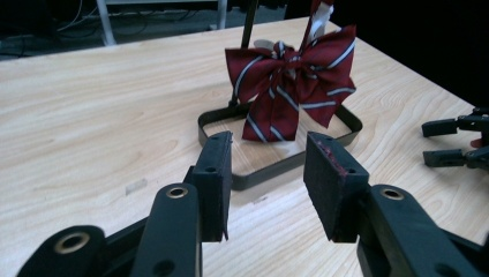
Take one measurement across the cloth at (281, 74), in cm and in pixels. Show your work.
Real size ≈ 12.1 cm
Edges: (233, 85), (352, 59)
Size in the image = √((352 - 233)² + (85 - 59)²) = 122 px
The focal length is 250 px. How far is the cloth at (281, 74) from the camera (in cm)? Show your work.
Depth = focal length · real size / size in the image = 250 · 12.1 / 122 = 24.8 cm
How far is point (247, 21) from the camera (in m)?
0.232
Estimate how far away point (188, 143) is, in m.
0.297
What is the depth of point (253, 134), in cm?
29.1
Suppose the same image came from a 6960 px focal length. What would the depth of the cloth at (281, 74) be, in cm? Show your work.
Depth = focal length · real size / size in the image = 6960 · 12.1 / 122 = 690.3 cm
